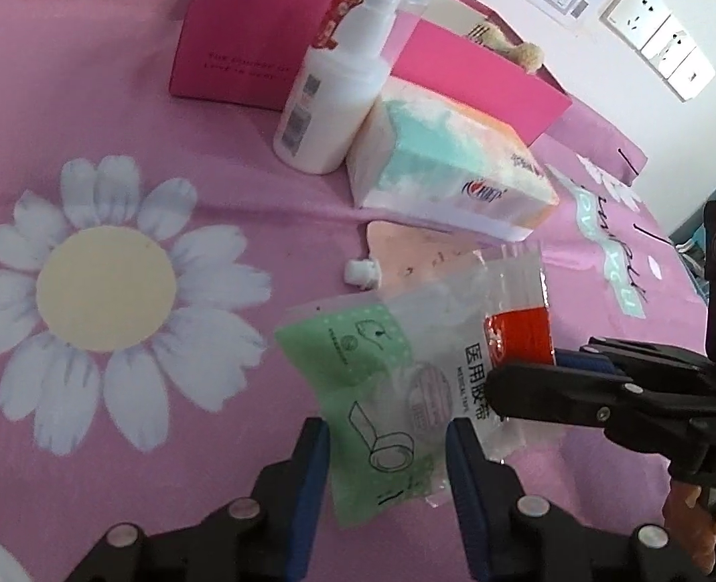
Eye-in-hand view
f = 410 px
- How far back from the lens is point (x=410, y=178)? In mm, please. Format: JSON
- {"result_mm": 207}
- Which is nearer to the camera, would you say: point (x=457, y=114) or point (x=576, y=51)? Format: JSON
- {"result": "point (x=457, y=114)"}
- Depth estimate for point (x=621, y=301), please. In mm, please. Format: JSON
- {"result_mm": 317}
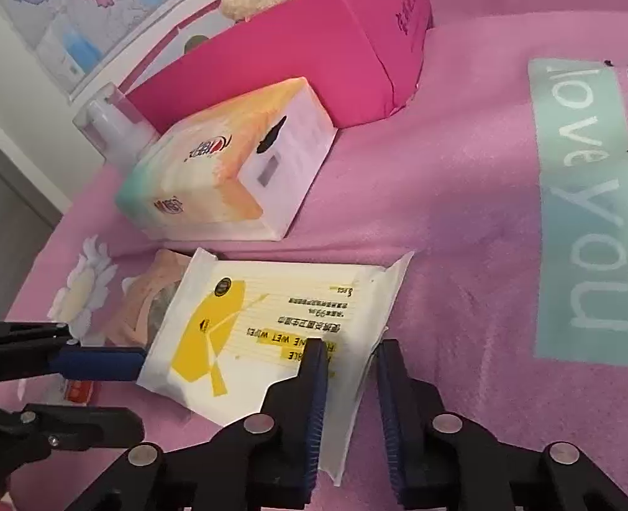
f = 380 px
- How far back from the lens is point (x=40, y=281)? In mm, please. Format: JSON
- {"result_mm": 425}
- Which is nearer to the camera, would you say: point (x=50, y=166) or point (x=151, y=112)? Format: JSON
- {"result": "point (x=151, y=112)"}
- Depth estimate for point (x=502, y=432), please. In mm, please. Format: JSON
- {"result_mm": 94}
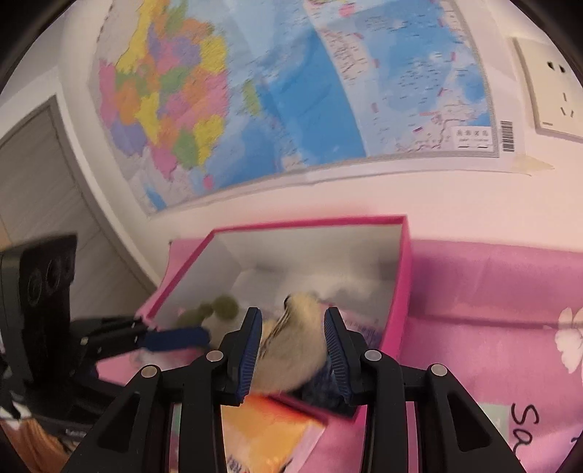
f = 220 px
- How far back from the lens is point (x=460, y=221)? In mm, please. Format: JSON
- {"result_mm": 183}
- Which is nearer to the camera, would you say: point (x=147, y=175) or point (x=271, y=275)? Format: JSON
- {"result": "point (x=271, y=275)"}
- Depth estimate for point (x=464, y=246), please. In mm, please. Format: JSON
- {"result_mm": 185}
